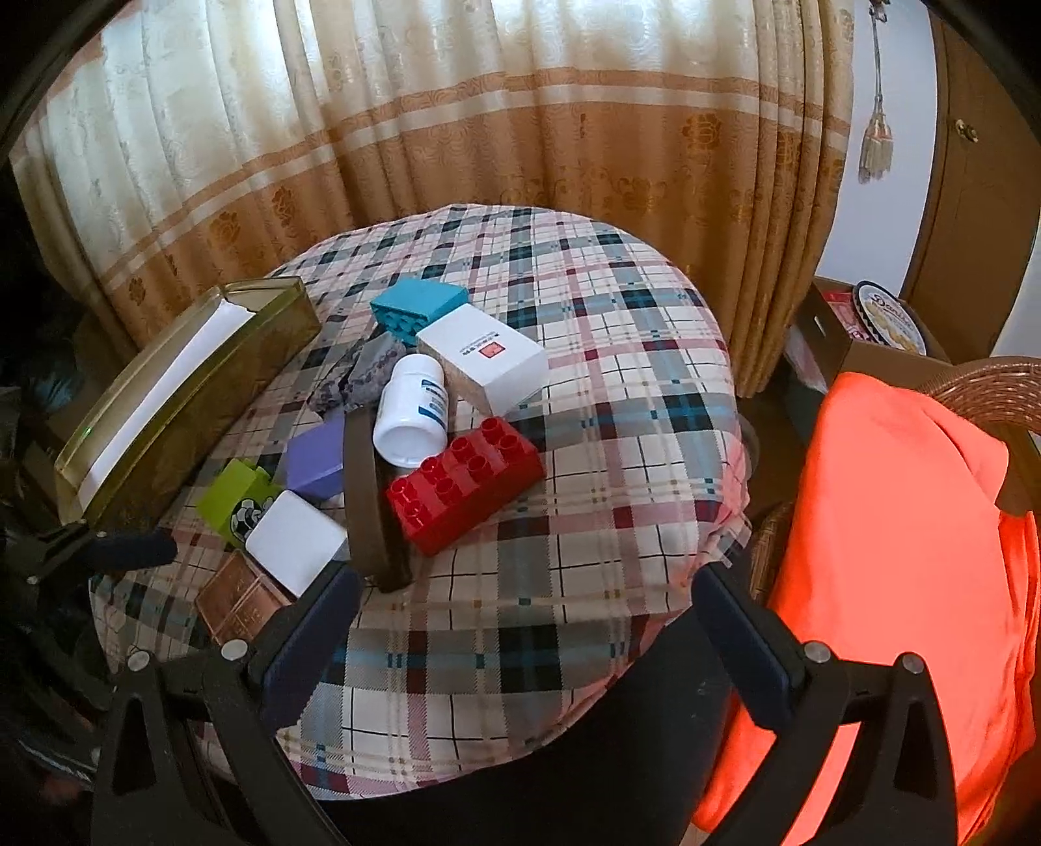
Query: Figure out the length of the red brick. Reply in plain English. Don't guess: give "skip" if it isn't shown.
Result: In the real world, the longest dimension of the red brick is about 6.3cm.
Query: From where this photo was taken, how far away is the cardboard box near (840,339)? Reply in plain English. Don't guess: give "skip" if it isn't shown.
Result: The depth at the cardboard box near (840,339) is 60.5cm.
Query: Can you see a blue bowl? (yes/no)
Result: No
